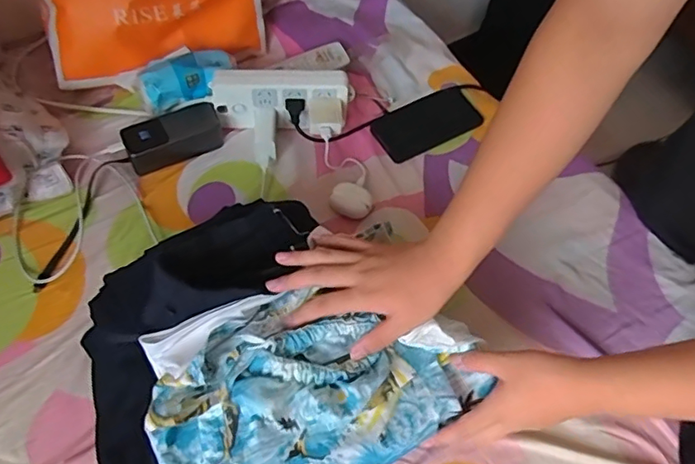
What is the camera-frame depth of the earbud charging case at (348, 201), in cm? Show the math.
Edges: (328, 201), (372, 201)
Actual size across the line of sight ≈ 6.1 cm
Size in the image = 372 - 328 = 44 px
Focal length ≈ 540 px
Distance from the camera = focal length · actual size / size in the image = 540 · 6.1 / 44 = 74.9 cm
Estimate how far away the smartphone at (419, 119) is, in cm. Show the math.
Edges: (373, 137), (479, 89)
Actual size across the line of sight ≈ 17.9 cm
Size in the image = √((479 - 373)² + (137 - 89)²) = 116 px
Distance from the camera = focal length · actual size / size in the image = 540 · 17.9 / 116 = 83.3 cm
